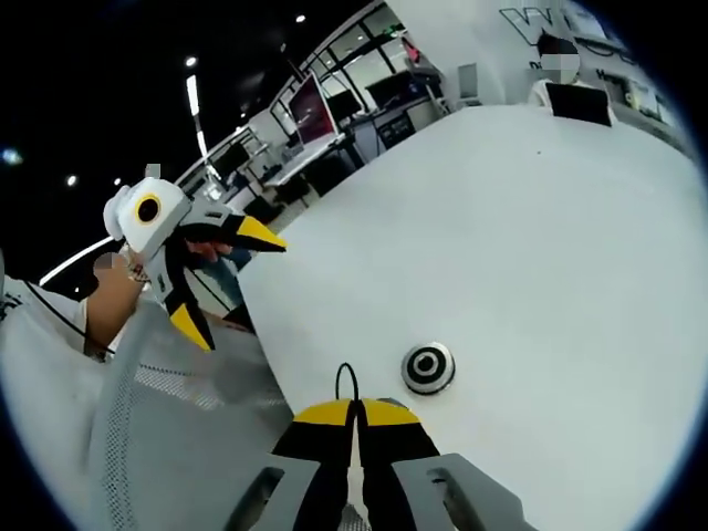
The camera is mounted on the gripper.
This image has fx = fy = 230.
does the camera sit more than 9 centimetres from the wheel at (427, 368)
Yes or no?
yes
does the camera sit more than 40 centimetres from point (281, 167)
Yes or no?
yes
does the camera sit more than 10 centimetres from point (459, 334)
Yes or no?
yes
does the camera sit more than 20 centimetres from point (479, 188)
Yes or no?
yes
